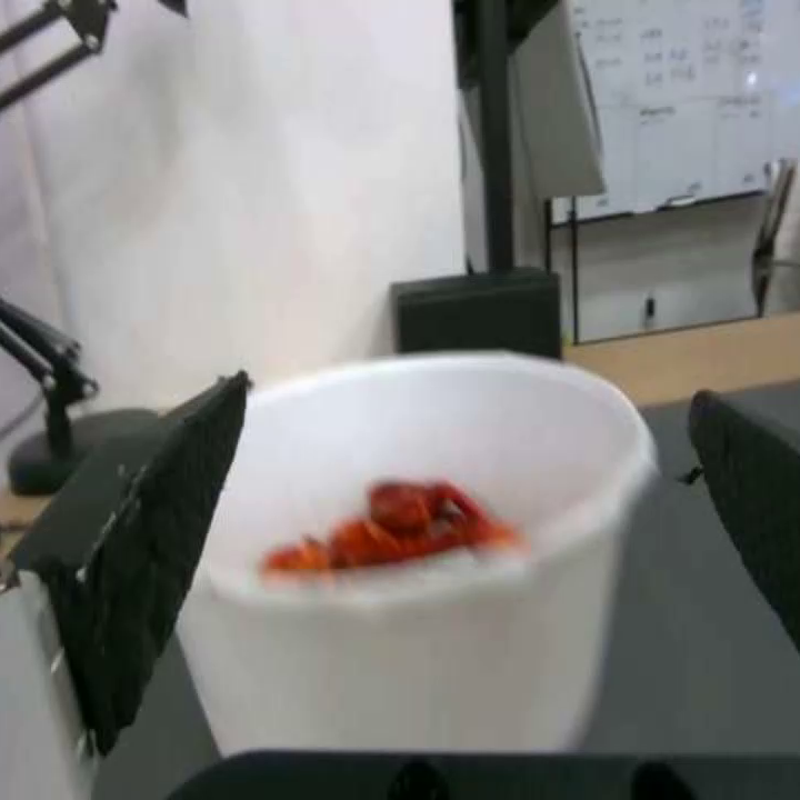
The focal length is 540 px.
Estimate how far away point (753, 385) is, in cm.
58.9
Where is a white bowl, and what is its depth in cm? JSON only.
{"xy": [478, 657], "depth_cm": 19.2}
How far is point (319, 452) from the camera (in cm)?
36.0
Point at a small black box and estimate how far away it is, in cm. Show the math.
Location: (511, 309)
Endpoints: (395, 314), (559, 314)
Size in pixels = 559 - 395 = 164 px
Actual size ~ 20.1 cm
Distance from the camera = focal length * actual size / size in pixels = 540 * 20.1 / 164 = 66.2 cm
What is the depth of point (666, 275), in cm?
296.7
